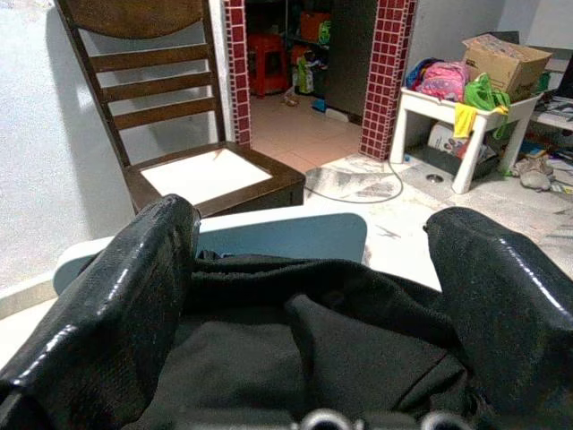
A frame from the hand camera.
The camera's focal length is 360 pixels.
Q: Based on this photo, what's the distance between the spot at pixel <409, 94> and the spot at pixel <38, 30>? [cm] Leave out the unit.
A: 144.3
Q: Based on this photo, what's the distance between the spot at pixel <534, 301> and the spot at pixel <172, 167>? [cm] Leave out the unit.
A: 104.0
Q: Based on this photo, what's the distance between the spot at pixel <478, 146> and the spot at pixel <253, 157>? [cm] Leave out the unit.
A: 102.8
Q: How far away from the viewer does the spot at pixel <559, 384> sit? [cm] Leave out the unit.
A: 6.0
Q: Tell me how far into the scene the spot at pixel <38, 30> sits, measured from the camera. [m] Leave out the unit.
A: 0.888
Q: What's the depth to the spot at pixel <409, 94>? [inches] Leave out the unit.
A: 66.9
